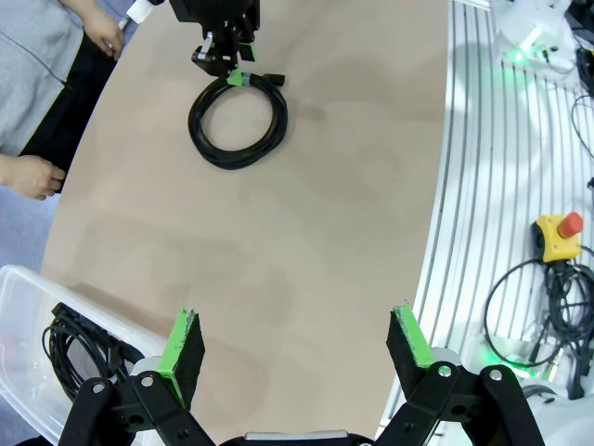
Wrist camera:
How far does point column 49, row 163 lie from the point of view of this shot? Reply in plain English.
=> Point column 49, row 163 has a depth from the camera of 23.1 inches.
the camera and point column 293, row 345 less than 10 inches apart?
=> no
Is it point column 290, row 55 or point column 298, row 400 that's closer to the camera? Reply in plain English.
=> Point column 290, row 55 and point column 298, row 400 differ in depth, and the closer of them is point column 298, row 400.
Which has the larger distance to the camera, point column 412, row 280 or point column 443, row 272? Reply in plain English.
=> Comparing point column 443, row 272 and point column 412, row 280, the more distant object is point column 443, row 272.
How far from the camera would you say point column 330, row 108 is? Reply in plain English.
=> Point column 330, row 108 has a depth from the camera of 18.1 inches.
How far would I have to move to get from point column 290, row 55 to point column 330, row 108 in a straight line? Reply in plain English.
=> Straight-line distance, point column 290, row 55 to point column 330, row 108: 4.8 inches.
